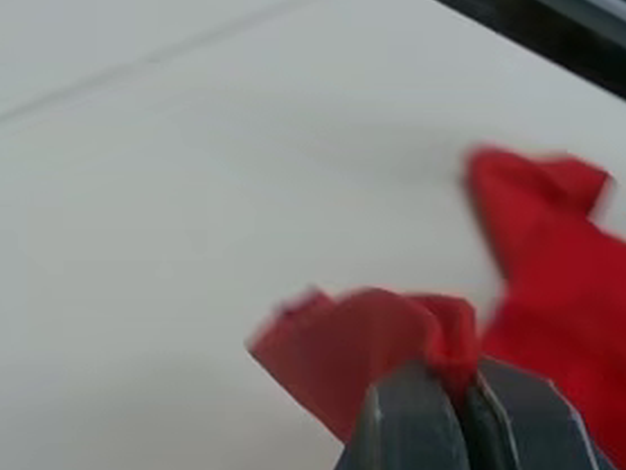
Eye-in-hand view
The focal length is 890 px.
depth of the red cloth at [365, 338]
Approximately 4.3 inches.
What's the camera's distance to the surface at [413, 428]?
Approximately 2.8 inches.
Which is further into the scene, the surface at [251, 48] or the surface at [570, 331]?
The surface at [251, 48].
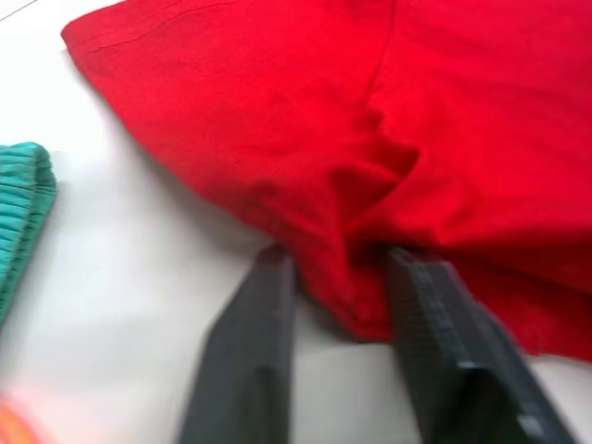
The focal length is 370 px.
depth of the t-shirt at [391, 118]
Approximately 4.4 inches.
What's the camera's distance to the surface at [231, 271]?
Approximately 4.0 inches.
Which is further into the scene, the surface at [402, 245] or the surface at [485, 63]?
The surface at [485, 63].
